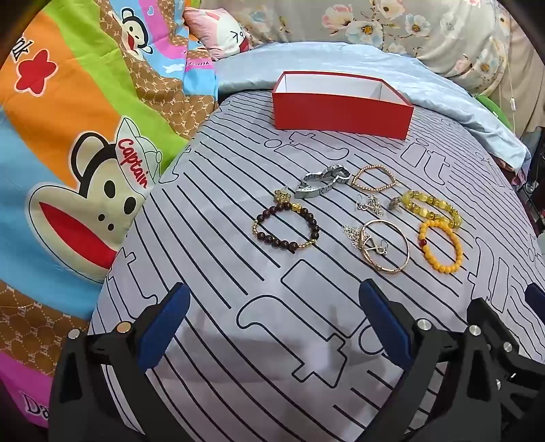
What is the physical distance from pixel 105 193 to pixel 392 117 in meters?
0.419

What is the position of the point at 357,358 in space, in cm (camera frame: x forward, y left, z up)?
(12.4, -6.4, -10.4)

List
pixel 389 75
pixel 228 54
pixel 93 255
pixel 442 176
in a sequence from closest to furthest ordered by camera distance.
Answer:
pixel 93 255 → pixel 442 176 → pixel 389 75 → pixel 228 54

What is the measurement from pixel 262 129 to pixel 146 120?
201mm

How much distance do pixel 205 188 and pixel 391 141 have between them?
0.295 metres

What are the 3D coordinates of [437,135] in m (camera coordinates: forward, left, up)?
(0.302, -0.335, 0.175)

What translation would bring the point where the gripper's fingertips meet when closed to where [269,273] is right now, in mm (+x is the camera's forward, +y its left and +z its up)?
(46, 2, -11)

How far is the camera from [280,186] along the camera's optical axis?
24.0 cm

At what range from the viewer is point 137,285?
0.173m

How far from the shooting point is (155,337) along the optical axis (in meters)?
0.068

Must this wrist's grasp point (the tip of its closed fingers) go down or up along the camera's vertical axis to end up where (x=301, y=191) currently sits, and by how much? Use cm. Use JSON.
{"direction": "up", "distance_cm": 6.6}

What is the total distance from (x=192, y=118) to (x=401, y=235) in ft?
1.568

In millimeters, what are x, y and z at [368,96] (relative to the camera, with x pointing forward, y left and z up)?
(386, -222, 289)

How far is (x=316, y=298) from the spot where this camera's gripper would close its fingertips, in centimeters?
5.4

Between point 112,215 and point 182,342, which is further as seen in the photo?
point 112,215

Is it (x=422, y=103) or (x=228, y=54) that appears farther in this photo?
(x=228, y=54)

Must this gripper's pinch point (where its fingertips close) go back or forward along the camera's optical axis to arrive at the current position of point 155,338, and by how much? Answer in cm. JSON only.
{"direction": "back", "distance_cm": 6.2}

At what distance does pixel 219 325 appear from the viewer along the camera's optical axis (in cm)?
15.0

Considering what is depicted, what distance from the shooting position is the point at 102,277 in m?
0.185

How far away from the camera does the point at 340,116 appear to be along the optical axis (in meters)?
0.283

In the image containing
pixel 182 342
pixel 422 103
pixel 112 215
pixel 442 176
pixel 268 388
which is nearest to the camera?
pixel 268 388

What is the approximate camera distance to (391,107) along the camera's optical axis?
0.249 m

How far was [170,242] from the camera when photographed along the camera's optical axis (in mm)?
203

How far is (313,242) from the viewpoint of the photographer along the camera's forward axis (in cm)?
18.9

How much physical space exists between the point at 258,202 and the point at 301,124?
0.168 metres

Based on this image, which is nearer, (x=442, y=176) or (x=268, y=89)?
(x=442, y=176)

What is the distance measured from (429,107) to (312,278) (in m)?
0.566
